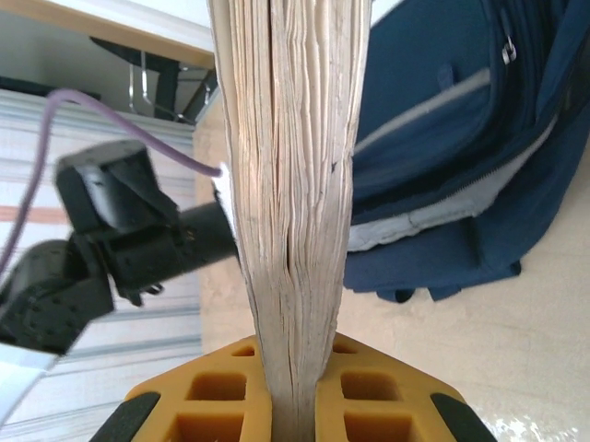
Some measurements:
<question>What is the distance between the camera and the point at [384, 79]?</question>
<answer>About 310 mm</answer>
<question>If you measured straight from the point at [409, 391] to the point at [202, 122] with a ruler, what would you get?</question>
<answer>About 906 mm</answer>
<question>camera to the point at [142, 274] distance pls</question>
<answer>About 306 mm</answer>
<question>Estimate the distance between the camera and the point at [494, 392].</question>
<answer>About 281 mm</answer>
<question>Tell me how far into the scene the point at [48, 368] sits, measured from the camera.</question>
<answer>About 295 mm</answer>
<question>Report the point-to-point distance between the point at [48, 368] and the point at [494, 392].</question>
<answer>About 359 mm</answer>
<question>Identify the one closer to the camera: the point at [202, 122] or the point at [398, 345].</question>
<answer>The point at [398, 345]</answer>
